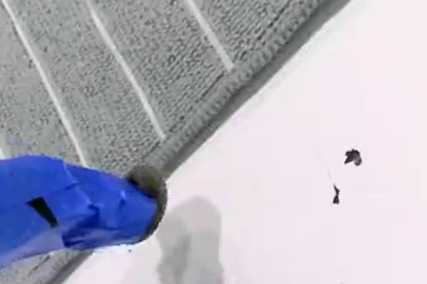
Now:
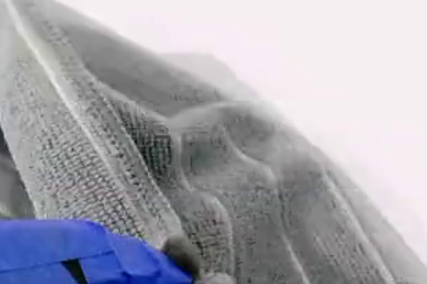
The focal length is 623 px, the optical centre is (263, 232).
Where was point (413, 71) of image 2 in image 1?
out of view
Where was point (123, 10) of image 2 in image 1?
out of view
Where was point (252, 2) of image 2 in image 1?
out of view
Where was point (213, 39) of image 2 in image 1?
out of view
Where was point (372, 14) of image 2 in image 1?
out of view
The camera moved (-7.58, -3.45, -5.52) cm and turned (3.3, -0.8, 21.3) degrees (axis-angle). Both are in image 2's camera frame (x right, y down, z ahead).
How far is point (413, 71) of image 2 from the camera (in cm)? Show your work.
Match in image 1: out of view, so can't triangulate
Depth ≈ 20.2 cm
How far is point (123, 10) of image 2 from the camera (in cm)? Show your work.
Match in image 1: out of view, so can't triangulate
Depth ≈ 26.5 cm
